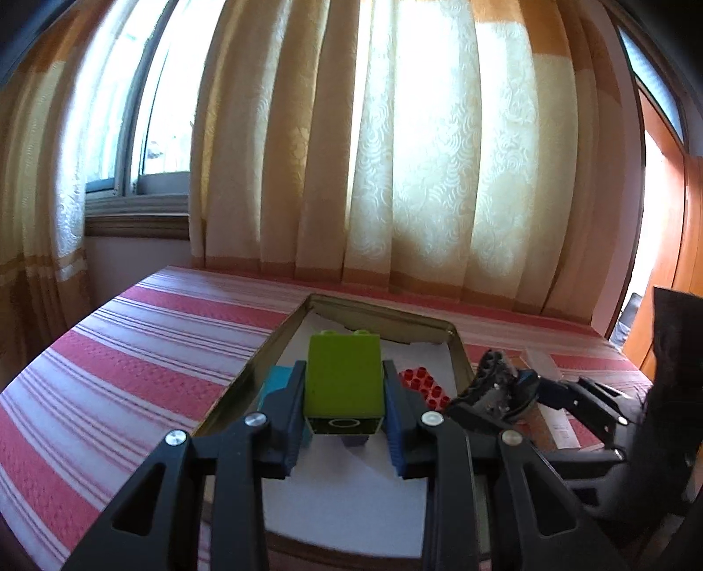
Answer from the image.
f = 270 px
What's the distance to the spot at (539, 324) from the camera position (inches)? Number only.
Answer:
20.0
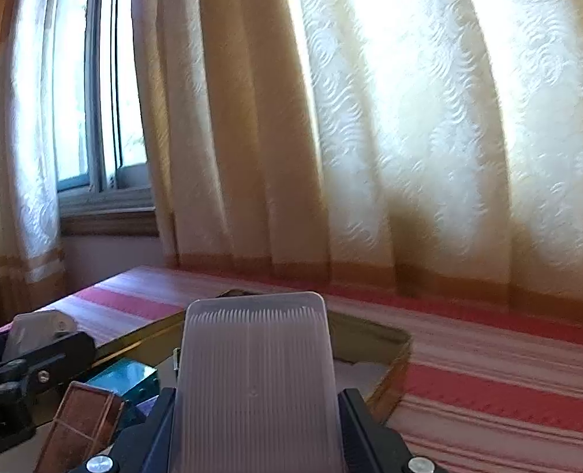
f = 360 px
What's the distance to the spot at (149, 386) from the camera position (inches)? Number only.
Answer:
8.9
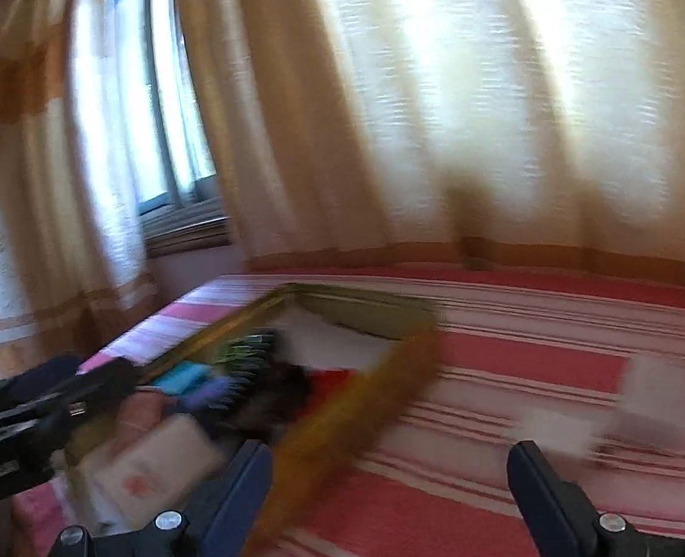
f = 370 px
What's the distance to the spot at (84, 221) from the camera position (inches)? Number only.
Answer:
33.0
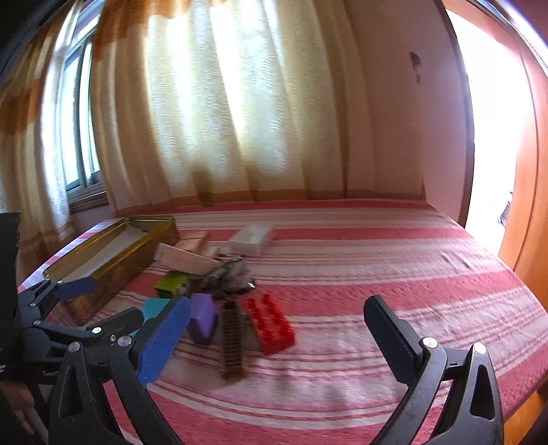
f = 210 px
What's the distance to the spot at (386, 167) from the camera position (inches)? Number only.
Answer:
19.6
